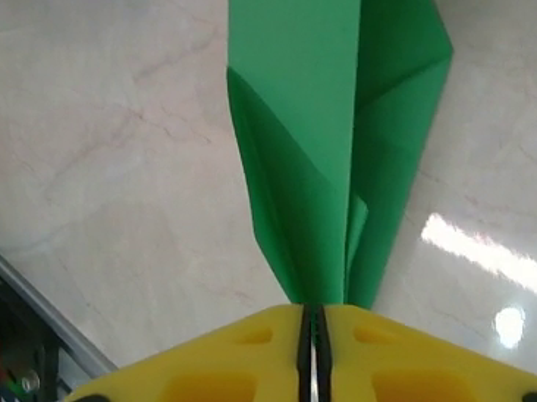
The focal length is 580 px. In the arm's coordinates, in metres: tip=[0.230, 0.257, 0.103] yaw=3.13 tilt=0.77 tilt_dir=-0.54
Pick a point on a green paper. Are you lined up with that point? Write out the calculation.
Green paper: at (338, 40)
Spot straight below the gripper: (523, 211)
Error right in the image: about -0.036 m
Error up in the image: about 0.050 m
Image right, in the arm's axes = (cos(yaw), sin(yaw)) = (cos(3.13), sin(3.13)) = (-1.000, 0.012)
Image up, in the arm's axes = (-sin(yaw), cos(yaw)) = (-0.012, -1.000)
Move = error right * image right + error up * image up = -0.036 * (-1.000, 0.012) + 0.050 * (-0.012, -1.000) = (0.035, -0.050) m
Target = tip + move = (0.230, 0.257) + (0.035, -0.050) = (0.265, 0.207) m
Distance to move = sqrt(0.035^2 + (-0.050)^2) = 0.061 m
Lined up (within 0.02 m)? 0.061 >= 0.02, so no
